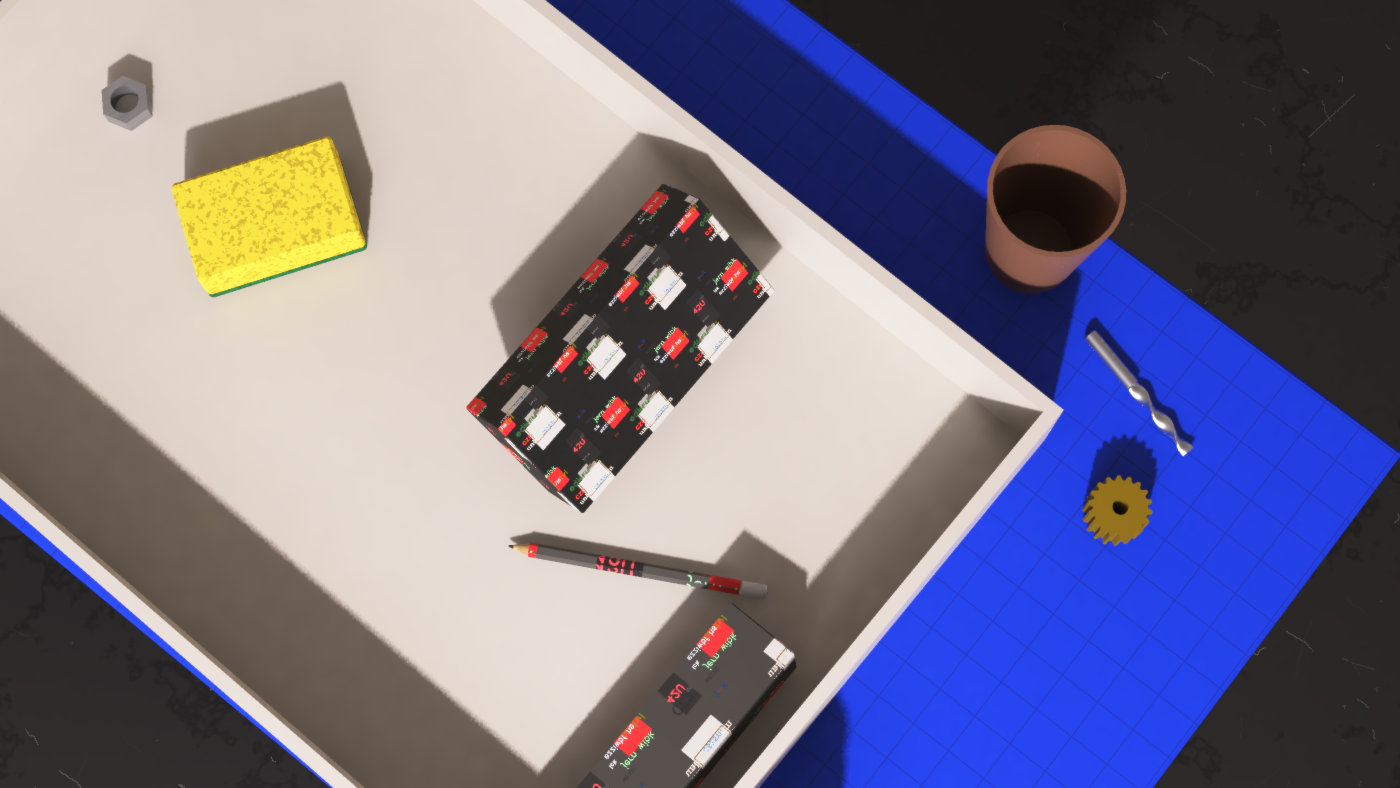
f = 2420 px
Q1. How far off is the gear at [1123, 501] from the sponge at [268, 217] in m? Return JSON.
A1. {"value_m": 0.50}

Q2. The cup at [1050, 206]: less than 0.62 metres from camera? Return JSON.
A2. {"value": false}

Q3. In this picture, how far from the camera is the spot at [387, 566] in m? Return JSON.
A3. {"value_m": 1.35}

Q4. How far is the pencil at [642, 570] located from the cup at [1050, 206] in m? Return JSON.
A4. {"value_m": 0.31}

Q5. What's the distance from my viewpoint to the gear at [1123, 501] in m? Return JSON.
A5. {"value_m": 1.34}

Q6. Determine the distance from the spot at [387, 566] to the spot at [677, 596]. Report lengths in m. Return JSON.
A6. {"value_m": 0.16}

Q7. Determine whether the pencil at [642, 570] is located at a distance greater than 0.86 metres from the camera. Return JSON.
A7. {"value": true}

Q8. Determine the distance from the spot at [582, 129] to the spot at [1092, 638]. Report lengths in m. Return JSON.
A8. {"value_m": 0.41}

